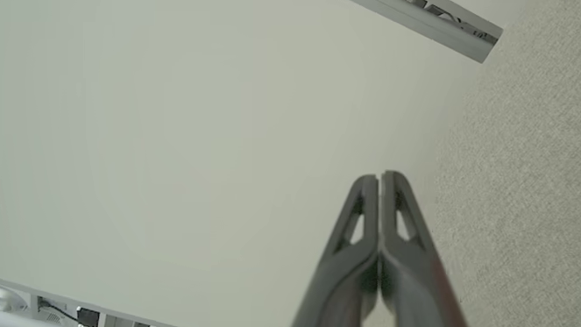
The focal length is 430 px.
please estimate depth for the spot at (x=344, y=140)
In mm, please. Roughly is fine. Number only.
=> 824
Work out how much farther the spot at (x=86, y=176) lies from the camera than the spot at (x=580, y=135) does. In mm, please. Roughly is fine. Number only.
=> 764
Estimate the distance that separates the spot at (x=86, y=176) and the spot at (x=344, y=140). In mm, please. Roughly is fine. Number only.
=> 545
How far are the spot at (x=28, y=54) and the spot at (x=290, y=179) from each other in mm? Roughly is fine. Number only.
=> 512
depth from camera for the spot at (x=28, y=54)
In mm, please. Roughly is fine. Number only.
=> 844
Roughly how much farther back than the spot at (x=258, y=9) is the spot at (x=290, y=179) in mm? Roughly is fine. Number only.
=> 179
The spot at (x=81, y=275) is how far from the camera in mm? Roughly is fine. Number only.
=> 1161
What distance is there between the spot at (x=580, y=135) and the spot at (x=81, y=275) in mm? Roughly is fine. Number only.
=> 1186
